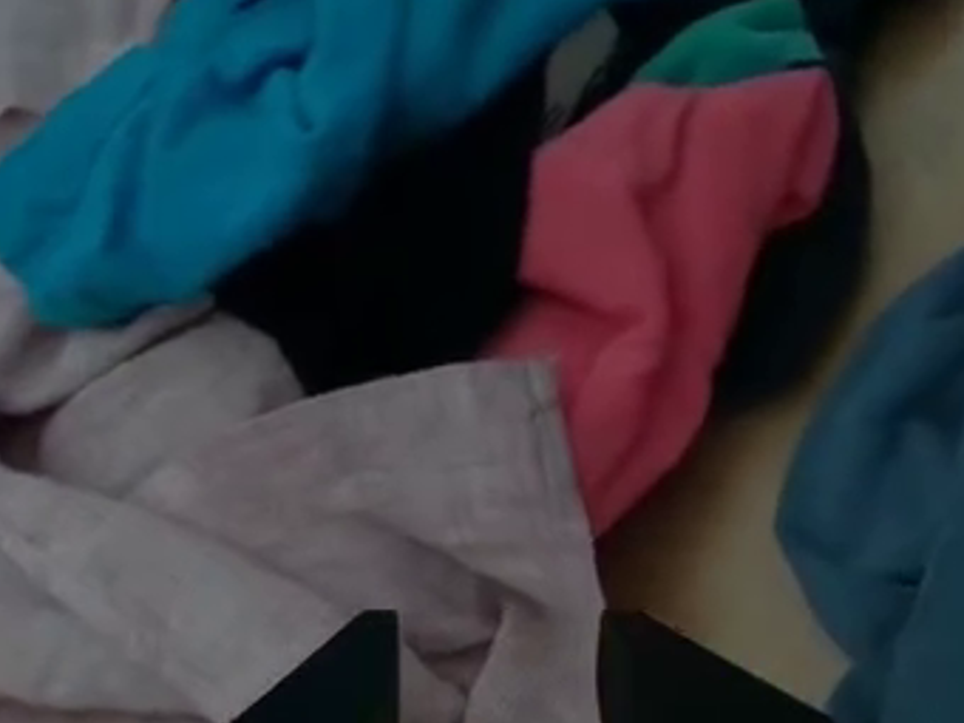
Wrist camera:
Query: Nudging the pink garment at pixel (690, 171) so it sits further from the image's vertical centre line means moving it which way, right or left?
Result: right
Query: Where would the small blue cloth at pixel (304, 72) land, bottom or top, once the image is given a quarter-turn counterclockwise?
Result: bottom
